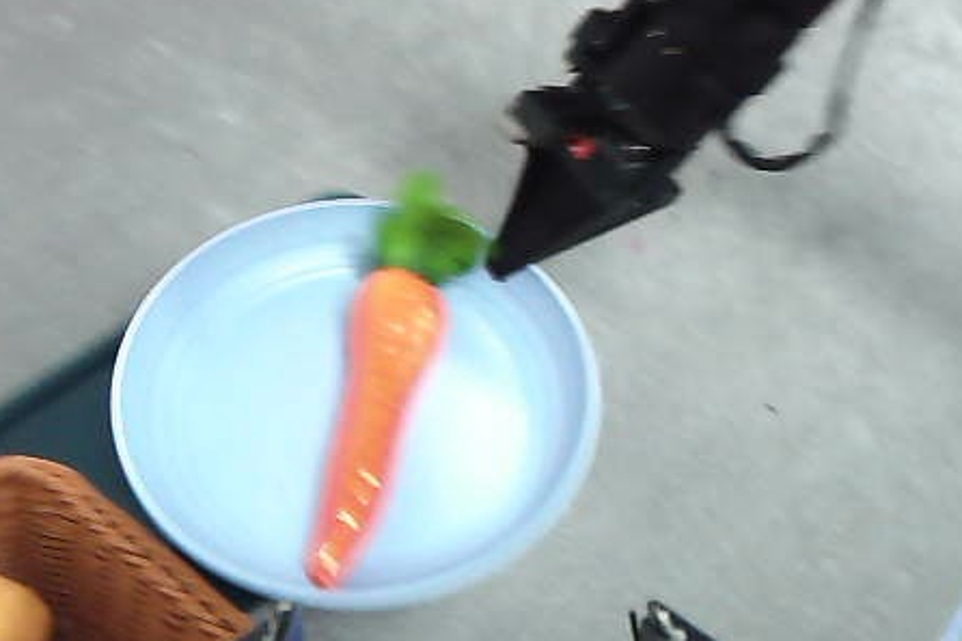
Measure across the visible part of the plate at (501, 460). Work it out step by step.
Physical span: about 21.8 cm
Edge pixels: (135, 315), (567, 507)
Span in pixels = sqrt((567 - 135)^2 + (507 - 315)^2) = 473 px
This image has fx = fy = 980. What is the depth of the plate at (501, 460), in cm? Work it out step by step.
Depth = focal length * physical span / span in pixels = 980 * 21.8 / 473 = 45.2 cm
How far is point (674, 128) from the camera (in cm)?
37.2
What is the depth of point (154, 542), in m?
0.38
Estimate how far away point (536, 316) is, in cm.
48.2
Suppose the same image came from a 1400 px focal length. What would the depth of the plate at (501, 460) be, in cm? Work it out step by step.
Depth = focal length * physical span / span in pixels = 1400 * 21.8 / 473 = 64.5 cm
